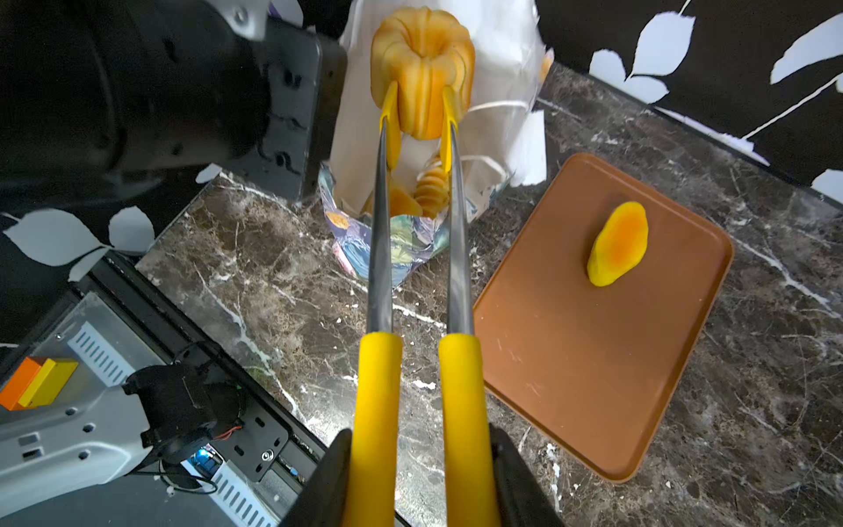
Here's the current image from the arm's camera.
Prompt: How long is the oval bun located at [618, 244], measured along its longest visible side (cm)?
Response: Looks like 12.3 cm.

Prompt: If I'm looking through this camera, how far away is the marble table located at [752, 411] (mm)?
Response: Depth: 389 mm.

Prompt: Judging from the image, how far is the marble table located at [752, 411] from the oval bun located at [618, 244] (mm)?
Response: ~266 mm

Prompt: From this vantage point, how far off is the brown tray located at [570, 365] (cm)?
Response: 40.8 cm.

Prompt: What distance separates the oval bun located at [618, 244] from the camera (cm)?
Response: Approximately 40.6 cm.

